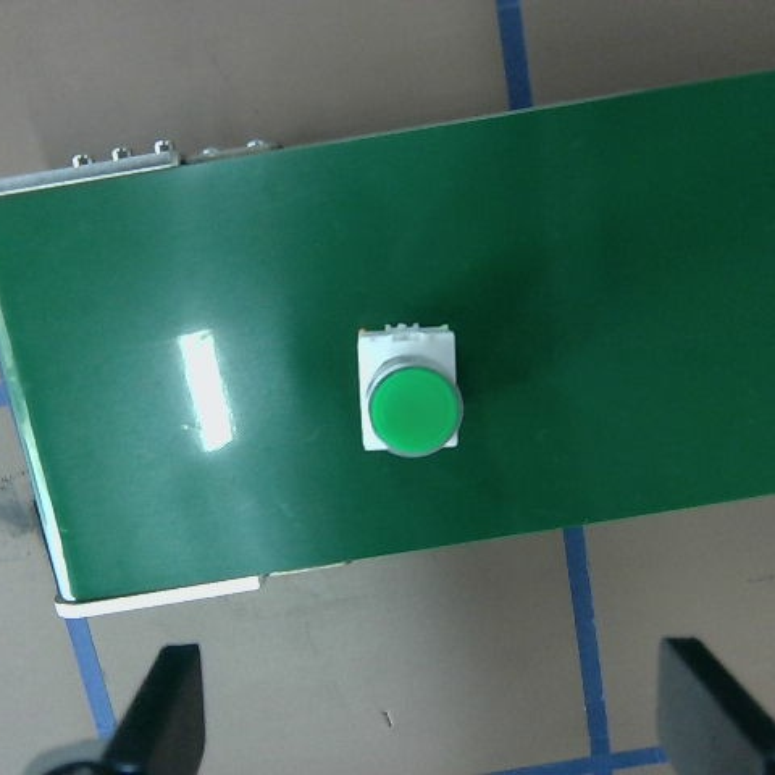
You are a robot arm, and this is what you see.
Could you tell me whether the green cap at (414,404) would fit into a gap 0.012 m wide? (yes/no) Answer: No.
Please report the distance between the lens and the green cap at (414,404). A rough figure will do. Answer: 9 in.
